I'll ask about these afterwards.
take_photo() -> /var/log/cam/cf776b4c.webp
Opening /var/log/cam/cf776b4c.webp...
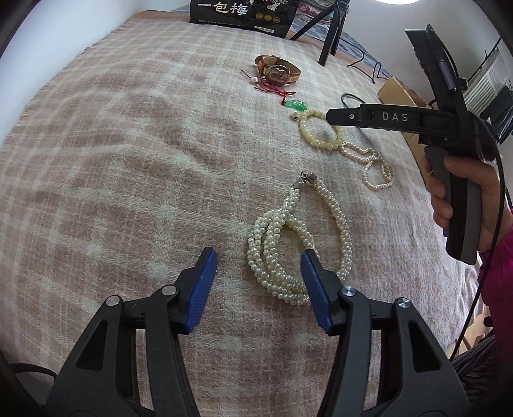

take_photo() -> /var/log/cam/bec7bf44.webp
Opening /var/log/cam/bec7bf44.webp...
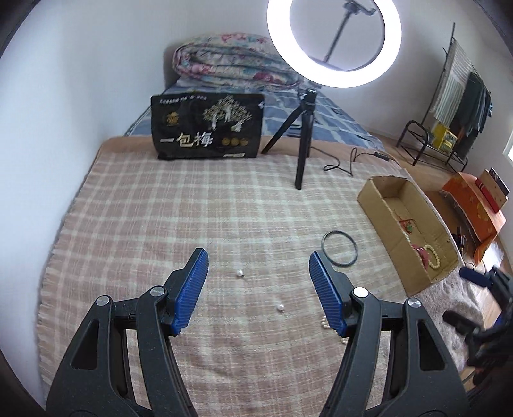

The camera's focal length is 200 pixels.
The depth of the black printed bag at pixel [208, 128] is 37.7 cm.
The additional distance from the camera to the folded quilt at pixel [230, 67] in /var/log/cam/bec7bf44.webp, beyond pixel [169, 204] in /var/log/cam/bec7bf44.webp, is 53.1 cm.
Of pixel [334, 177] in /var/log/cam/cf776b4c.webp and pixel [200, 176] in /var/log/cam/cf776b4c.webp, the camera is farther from pixel [334, 177] in /var/log/cam/cf776b4c.webp.
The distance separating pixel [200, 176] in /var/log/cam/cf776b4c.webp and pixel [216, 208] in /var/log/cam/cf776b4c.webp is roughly 2.7 cm.
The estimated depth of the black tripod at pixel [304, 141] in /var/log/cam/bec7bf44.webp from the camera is 37.4 cm.
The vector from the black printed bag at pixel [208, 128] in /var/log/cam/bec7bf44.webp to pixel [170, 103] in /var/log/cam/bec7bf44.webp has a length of 9.7 cm.
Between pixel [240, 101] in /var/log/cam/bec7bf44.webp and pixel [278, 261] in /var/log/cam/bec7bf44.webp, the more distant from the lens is pixel [240, 101] in /var/log/cam/bec7bf44.webp.
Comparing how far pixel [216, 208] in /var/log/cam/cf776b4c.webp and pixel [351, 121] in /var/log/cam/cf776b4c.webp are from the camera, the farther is pixel [351, 121] in /var/log/cam/cf776b4c.webp.
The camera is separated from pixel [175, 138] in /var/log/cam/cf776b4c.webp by 14.3 cm.
